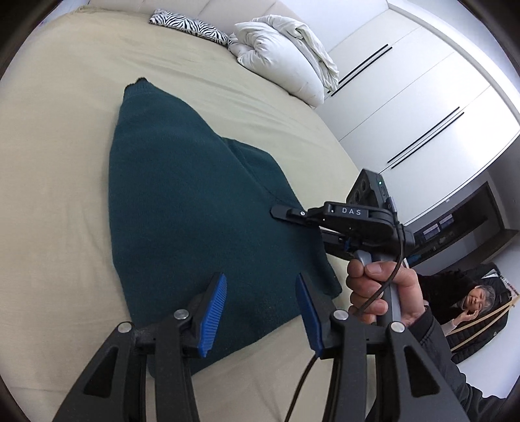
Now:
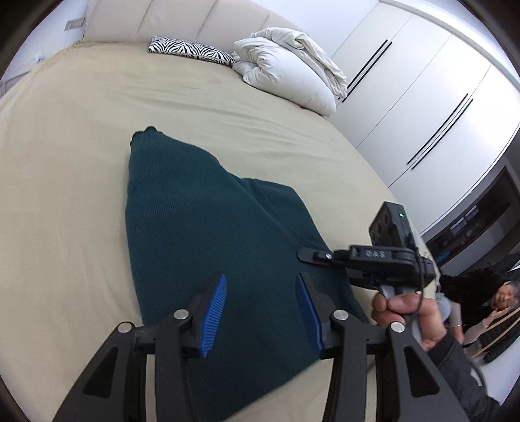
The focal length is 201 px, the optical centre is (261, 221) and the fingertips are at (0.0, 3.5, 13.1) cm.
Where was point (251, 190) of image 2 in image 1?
[229, 147]
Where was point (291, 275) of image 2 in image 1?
[264, 230]
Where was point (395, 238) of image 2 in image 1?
[372, 203]
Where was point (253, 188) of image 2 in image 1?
[231, 146]
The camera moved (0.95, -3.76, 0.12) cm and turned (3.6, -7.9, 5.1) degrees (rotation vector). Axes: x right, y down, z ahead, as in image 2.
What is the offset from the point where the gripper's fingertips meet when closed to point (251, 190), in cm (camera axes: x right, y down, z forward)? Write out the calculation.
Match in image 1: (229, 147)
Lens distortion: too large to triangulate
Estimated depth ~ 30.2 cm
Right of the camera = (x - centre x) * depth / focal length = (251 - 261) * 30.2 / 201 = -1.5 cm
Down from the camera = (y - centre y) * depth / focal length = (190 - 221) * 30.2 / 201 = -4.7 cm
From the fingertips = (right, down, depth) - fingertips = (-1.5, -4.7, 30.2) - (0.0, 3.5, 13.1) = (-1.5, -8.2, 17.1) cm
Would closing now pinch that exact spot? no
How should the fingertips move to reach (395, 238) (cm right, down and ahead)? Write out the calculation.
Match in image 1: (372, 203)
Lens distortion: too large to triangulate
Estimated depth ~ 22.8 cm
Right of the camera ~ 18.2 cm
Down from the camera ~ 2.3 cm
From the fingertips = (right, down, depth) - fingertips = (18.2, 2.3, 22.8) - (0.0, 3.5, 13.1) = (18.2, -1.2, 9.7) cm
Would closing now pinch that exact spot? no
